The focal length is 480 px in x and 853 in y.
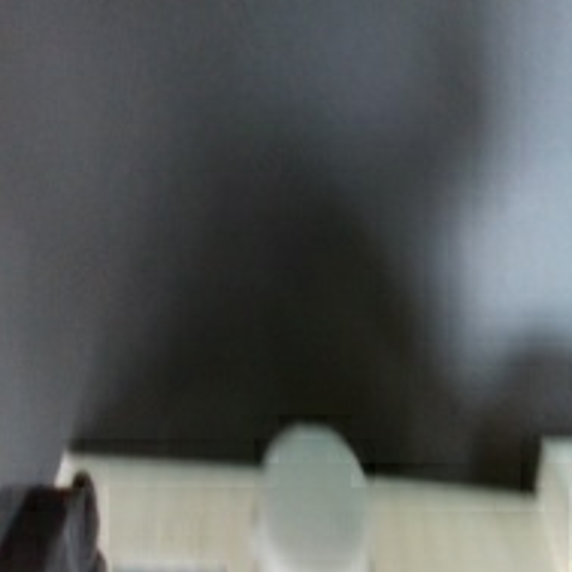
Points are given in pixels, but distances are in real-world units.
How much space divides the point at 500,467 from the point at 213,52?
92 millimetres

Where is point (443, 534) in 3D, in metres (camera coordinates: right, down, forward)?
(0.040, 0.035, 0.120)

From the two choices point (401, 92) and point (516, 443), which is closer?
point (401, 92)

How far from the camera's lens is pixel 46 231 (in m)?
0.107

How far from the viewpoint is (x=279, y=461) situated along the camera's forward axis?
9.0cm

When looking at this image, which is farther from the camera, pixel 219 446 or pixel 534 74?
pixel 219 446

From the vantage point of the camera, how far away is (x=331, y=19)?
0.092 m

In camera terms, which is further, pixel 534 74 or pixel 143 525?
pixel 143 525

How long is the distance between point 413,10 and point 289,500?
0.057m

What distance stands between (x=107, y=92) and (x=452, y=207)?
73mm

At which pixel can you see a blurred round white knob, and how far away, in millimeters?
(313, 506), 86 millimeters

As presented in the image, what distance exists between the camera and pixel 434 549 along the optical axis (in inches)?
4.64

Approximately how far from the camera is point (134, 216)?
0.105 meters

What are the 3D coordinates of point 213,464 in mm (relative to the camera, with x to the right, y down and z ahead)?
(-19, 26, 125)

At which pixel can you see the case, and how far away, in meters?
[449, 522], 0.122 meters

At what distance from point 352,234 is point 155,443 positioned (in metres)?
0.059

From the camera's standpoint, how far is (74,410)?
12.1 cm

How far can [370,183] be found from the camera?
10.1cm

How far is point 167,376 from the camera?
117mm
